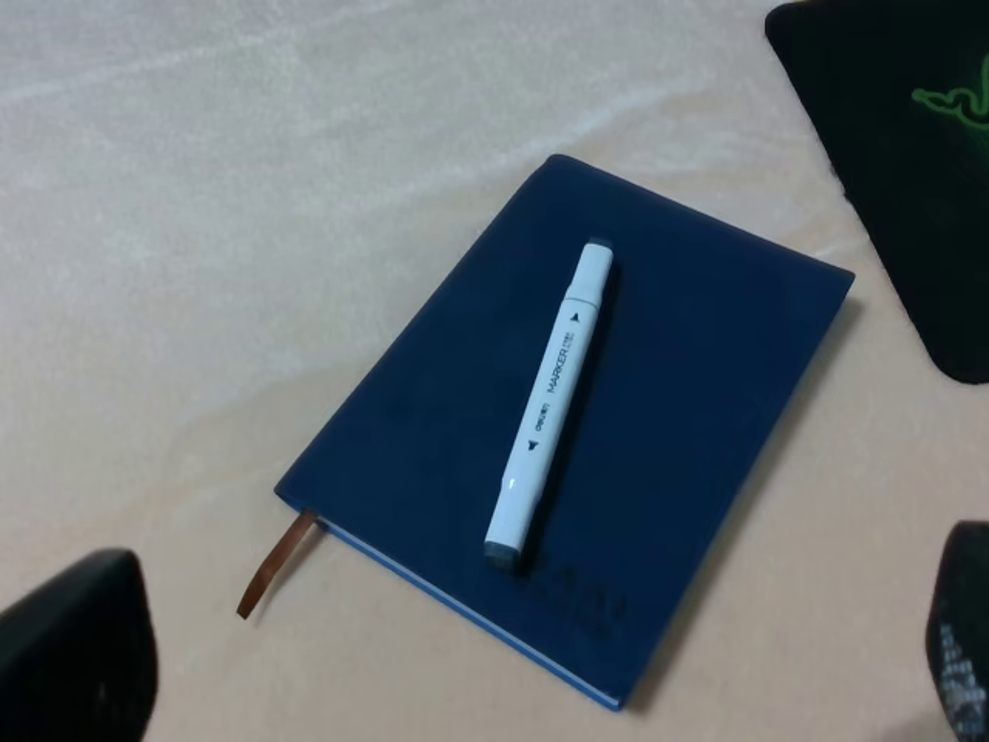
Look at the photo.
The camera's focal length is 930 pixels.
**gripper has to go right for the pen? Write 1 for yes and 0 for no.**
1

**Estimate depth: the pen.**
36.1 cm.

